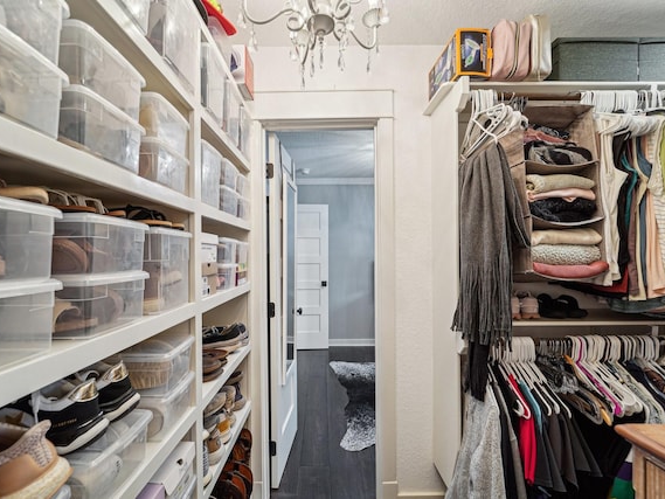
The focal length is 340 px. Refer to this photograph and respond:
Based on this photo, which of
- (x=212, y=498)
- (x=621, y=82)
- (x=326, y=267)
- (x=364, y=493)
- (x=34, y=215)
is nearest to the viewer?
(x=34, y=215)

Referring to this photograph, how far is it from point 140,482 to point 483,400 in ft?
4.10

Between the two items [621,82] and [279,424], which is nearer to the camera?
[621,82]

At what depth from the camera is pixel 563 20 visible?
1.77 m

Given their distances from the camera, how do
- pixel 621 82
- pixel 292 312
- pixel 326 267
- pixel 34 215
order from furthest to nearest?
pixel 326 267, pixel 292 312, pixel 621 82, pixel 34 215

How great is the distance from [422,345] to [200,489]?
4.18 ft

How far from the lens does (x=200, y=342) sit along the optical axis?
110 centimetres

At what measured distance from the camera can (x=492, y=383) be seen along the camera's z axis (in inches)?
58.4

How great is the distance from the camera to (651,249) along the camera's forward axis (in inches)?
58.3

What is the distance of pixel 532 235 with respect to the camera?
149 cm

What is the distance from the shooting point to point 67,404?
1.93 feet

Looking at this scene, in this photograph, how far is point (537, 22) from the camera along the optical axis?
1490mm

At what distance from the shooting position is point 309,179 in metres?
5.18

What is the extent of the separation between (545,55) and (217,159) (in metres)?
1.46

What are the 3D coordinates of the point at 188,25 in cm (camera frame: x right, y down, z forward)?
(-43, -66, 100)

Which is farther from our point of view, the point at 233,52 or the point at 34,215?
the point at 233,52

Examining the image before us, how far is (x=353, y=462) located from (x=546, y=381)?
141cm

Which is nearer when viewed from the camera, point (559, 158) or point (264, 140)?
point (559, 158)

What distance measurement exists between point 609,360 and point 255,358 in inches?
69.4

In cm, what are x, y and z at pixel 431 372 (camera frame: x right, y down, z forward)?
(54, 68, 192)

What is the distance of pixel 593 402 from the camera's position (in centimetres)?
149

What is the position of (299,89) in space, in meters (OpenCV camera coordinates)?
(-0.18, -0.88, 1.88)

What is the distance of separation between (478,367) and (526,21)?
4.86ft
